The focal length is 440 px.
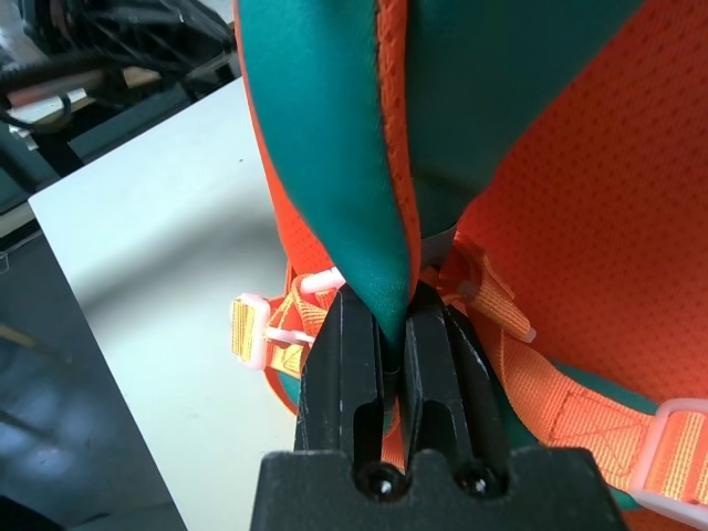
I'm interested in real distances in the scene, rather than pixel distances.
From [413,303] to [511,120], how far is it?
0.044 m

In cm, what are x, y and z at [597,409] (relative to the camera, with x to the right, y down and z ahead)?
(7.5, 4.3, 13.0)

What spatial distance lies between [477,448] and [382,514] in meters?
0.023

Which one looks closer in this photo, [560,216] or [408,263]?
[408,263]

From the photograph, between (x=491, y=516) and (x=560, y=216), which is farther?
(x=560, y=216)

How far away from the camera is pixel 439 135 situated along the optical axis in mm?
82

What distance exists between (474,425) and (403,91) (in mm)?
57

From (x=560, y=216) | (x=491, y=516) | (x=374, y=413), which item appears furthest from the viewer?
(x=560, y=216)

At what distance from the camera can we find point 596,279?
0.147 meters

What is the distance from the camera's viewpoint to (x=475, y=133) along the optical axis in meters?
0.085

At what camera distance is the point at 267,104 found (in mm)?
82

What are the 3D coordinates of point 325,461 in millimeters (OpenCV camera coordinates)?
(-3, 28, 62)

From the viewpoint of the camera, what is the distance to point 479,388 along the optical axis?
0.080 m

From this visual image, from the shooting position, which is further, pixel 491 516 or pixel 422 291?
pixel 422 291

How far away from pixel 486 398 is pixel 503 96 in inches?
2.20

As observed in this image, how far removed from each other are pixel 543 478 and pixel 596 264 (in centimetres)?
10.5

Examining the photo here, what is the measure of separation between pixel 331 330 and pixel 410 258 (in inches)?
0.92

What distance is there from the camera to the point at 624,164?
12.6 centimetres

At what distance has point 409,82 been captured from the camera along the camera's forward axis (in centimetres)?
7.1

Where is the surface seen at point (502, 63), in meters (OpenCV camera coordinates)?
(0.027, -0.035, 0.075)

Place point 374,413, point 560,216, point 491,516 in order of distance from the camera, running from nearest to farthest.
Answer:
1. point 491,516
2. point 374,413
3. point 560,216

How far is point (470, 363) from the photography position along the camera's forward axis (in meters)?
0.086

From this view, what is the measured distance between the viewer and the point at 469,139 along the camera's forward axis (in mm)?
86
